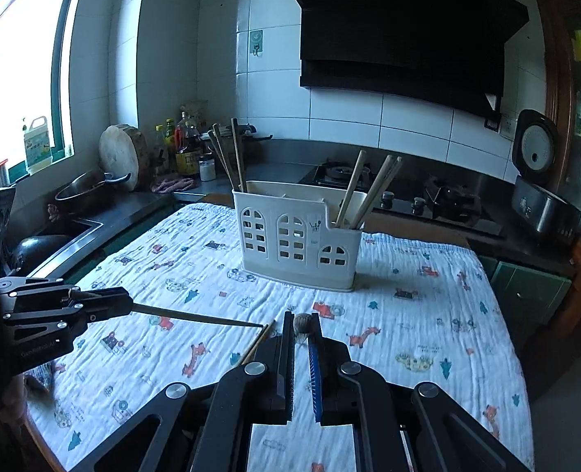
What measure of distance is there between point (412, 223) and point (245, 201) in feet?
1.50

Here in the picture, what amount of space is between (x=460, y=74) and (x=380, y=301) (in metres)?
1.00

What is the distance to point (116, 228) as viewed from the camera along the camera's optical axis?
65.7cm

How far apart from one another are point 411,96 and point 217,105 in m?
0.96

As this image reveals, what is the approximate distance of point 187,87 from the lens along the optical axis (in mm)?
1116

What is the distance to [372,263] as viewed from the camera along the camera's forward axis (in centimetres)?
44.6

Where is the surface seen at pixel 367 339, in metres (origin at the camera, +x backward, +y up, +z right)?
(-0.292, -0.131, 0.099)

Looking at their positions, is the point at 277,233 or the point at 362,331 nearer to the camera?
the point at 362,331

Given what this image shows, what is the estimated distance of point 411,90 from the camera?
32.88 inches

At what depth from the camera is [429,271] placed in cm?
42.6

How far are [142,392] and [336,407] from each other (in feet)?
0.90

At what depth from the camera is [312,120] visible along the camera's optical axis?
1102 millimetres

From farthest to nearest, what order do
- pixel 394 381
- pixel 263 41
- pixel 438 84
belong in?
pixel 263 41 > pixel 438 84 > pixel 394 381

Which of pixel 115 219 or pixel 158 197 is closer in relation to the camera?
pixel 115 219

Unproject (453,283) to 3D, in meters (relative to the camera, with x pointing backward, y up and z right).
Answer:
(-0.390, -0.083, 0.301)

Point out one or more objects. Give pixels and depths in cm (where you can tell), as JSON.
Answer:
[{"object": "pot", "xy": [89, 189], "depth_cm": 72.6}, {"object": "chopping block", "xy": [121, 153], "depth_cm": 81.0}, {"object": "stove", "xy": [421, 204], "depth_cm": 72.5}, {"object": "sink", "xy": [73, 232]}, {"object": "rice cooker", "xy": [540, 182]}, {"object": "light chopstick", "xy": [301, 323]}]

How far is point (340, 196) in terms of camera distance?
1.220 ft

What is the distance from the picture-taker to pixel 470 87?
0.71 meters
